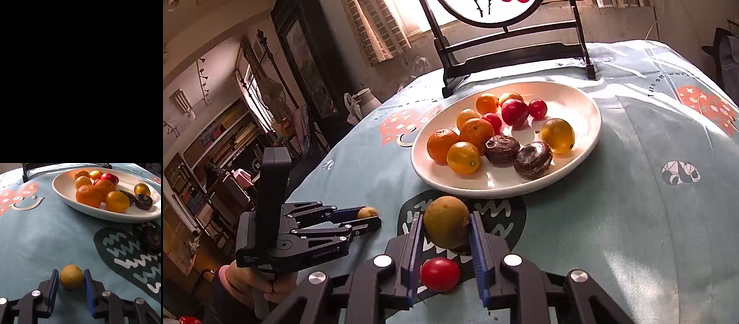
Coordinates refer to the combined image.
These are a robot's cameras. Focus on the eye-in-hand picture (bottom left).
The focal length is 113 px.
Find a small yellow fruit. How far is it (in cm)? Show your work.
Pixel: (72, 279)
Edge pixels: (65, 265), (77, 288)
Span in pixels = √((77 − 65)² + (288 − 265)²) = 26 px
Actual span ≈ 2.7 cm
Distance from the camera = focal length × actual span ÷ span in pixels = 113 × 2.7 ÷ 26 = 11.7 cm
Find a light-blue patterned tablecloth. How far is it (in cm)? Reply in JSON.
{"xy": [6, 244], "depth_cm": 15.5}
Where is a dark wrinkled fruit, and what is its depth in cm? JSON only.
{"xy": [154, 241], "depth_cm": 13.1}
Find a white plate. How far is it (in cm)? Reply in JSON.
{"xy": [65, 188], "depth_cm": 24.0}
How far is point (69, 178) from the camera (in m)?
0.26
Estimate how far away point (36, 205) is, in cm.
21.5
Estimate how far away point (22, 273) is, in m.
0.13
